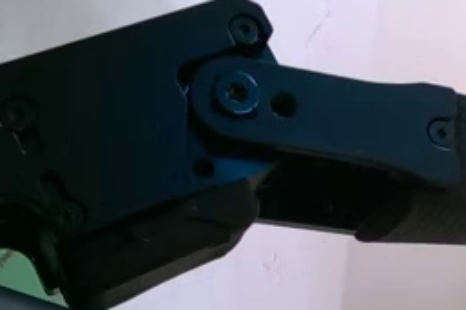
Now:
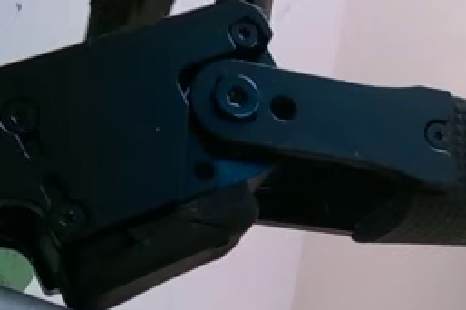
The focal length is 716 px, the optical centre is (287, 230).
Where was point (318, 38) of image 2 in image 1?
[349, 51]
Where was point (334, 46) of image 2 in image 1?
[364, 57]
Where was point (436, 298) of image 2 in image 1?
out of view
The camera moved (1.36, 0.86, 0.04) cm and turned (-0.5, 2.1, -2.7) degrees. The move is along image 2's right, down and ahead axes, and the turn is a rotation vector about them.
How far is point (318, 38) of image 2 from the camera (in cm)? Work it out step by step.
Match in image 1: (349, 51)
Lens distortion: small
Corrected for the turn = (349, 51) rotated by (0.5, -2.1, 2.7) degrees = (331, 47)
Parallax in x = 331 - 318 = 13 px
Pixels from centre = 331 - 287 = 44 px
Depth = (focal length · move right - pixels from centre · move ahead) / parallax = (716 · 1.36 - 44 · 0.04) / 13 = (973.76 - 1.76) / 13 = 972 / 13 = 74.8 cm
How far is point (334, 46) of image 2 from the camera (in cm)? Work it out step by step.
Match in image 1: (364, 57)
Lens distortion: small
Corrected for the turn = (364, 57) rotated by (0.5, -2.1, 2.7) degrees = (346, 54)
Parallax in x = 346 - 334 = 12 px
Pixels from centre = 346 - 287 = 59 px
Depth = (focal length · move right - pixels from centre · move ahead) / parallax = (716 · 1.36 - 59 · 0.04) / 12 = (973.76 - 2.36) / 12 = 971.4 / 12 = 81.0 cm
